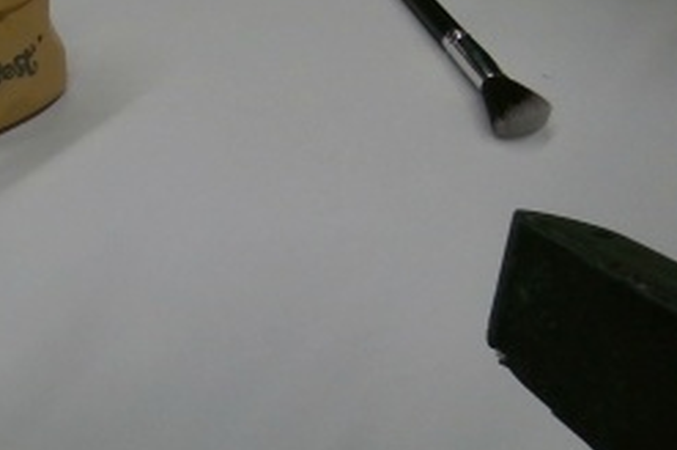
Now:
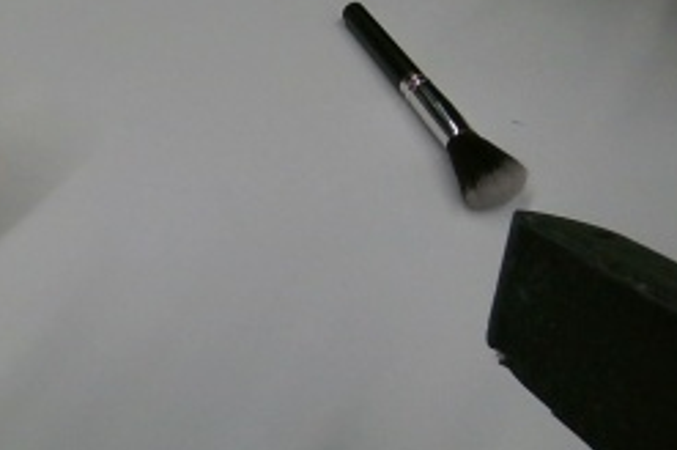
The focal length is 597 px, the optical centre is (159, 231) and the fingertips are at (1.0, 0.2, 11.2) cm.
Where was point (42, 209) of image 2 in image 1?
[120, 118]
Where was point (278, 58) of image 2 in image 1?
[333, 15]
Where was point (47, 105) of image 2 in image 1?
[125, 41]
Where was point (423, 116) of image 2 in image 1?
[461, 63]
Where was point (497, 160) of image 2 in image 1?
[524, 96]
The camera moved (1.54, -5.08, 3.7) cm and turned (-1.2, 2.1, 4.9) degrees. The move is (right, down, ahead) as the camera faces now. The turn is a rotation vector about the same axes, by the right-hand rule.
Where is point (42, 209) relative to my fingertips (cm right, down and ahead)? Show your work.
In image 1: (120, 118)
Lens distortion: small
Corrected for the turn = (120, 118) rotated by (1.2, -2.1, -4.9) degrees = (88, 109)
Disparity in y = 109 - 209 = -100 px
Pixels from centre = 109 - 231 = -122 px
Depth = (focal length * move down - pixels from centre * move ahead) / disparity = (597 * (-5.08) - (-122) * 3.7) / (-100) = (-3032.76 - (-451.4)) / (-100) = -2581.36 / (-100) = 25.8 cm
Right of the camera = (x - centre x) * depth / focal length = (42 - 159) * 25.8 / 597 = -5.1 cm
Down from the camera = (y - centre y) * depth / focal length = (209 - 231) * 25.8 / 597 = -1.0 cm
From the fingertips = (right, down, depth) - fingertips = (-5.1, -1.0, 25.8) - (1.0, 0.2, 11.2) = (-6.1, -1.2, 14.6) cm
If I closed now, would that point be between the fingertips? no
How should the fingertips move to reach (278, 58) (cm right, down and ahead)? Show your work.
In image 1: (333, 15)
Lens distortion: small
Corrected for the turn = (333, 15) rotated by (1.2, -2.1, -4.9) degrees = (291, -10)
Disparity in y = -10 - 58 = -68 px
Pixels from centre = -10 - 231 = -241 px
Depth = (focal length * move down - pixels from centre * move ahead) / disparity = (597 * (-5.08) - (-241) * 3.7) / (-68) = (-3032.76 - (-891.7)) / (-68) = -2141.06 / (-68) = 31.5 cm
Right of the camera = (x - centre x) * depth / focal length = (278 - 159) * 31.5 / 597 = 6.3 cm
Down from the camera = (y - centre y) * depth / focal length = (58 - 231) * 31.5 / 597 = -9.1 cm
From the fingertips = (right, down, depth) - fingertips = (6.3, -9.1, 31.5) - (1.0, 0.2, 11.2) = (5.3, -9.3, 20.3) cm
If I closed now, would that point be between the fingertips? no
